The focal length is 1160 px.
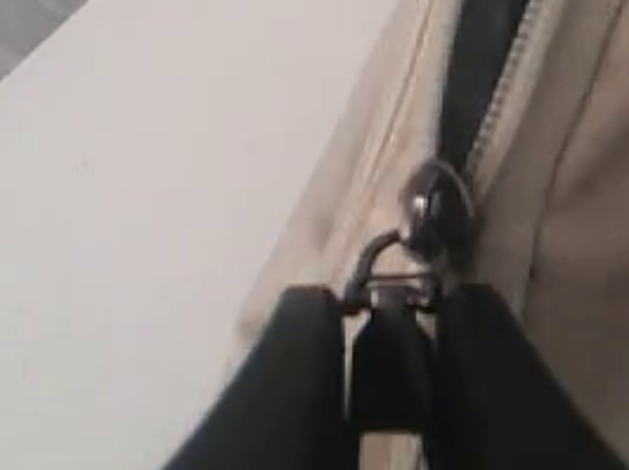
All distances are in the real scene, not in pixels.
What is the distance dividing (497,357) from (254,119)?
36.7cm

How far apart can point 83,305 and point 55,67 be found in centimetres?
13.4

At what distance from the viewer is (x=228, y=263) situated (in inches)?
17.10

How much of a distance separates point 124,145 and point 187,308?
0.092m

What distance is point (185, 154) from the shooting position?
18.56 inches

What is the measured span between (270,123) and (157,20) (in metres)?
0.100

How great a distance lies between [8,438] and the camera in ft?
1.481

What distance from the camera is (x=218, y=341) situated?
0.421 metres

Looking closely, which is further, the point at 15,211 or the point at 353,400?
the point at 15,211

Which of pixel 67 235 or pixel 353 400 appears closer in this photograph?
pixel 353 400

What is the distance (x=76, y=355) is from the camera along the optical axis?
0.452 metres

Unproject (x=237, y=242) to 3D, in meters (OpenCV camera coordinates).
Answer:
(-0.028, 0.002, 0.437)

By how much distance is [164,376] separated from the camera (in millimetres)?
426

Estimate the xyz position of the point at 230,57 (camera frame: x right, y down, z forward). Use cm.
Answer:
(-3.5, -7.4, 48.4)

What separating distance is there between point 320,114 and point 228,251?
0.062 meters

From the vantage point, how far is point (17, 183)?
0.516 meters

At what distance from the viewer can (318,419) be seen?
0.092 m

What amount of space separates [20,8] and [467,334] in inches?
22.31

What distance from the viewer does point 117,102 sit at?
50.7 centimetres

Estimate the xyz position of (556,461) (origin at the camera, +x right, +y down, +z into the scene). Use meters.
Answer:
(0.017, 0.016, 0.086)
